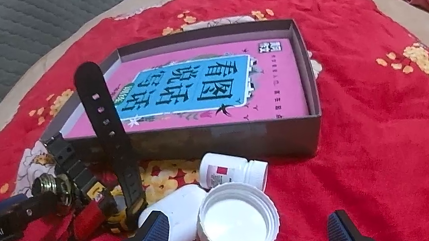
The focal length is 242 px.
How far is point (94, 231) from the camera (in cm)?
15.9
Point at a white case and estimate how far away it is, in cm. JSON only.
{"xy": [176, 219], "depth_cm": 15.2}
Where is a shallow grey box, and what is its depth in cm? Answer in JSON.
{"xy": [214, 140], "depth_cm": 18.2}
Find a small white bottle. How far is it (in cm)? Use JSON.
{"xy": [232, 173], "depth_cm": 16.3}
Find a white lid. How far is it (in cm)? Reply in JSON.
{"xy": [237, 222], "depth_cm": 14.5}
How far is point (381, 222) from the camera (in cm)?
13.7
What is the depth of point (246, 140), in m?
0.181
